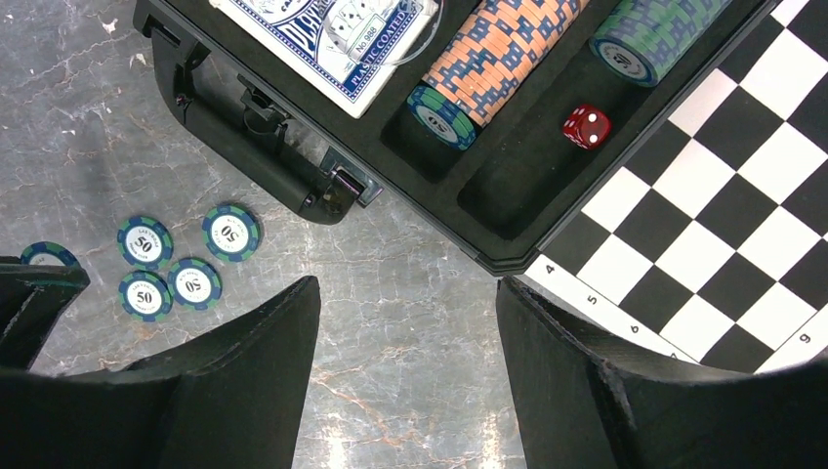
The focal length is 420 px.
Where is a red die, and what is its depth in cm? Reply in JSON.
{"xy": [588, 126], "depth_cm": 21.8}
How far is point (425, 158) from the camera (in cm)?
24.2
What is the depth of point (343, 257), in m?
0.295
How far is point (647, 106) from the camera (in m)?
0.209
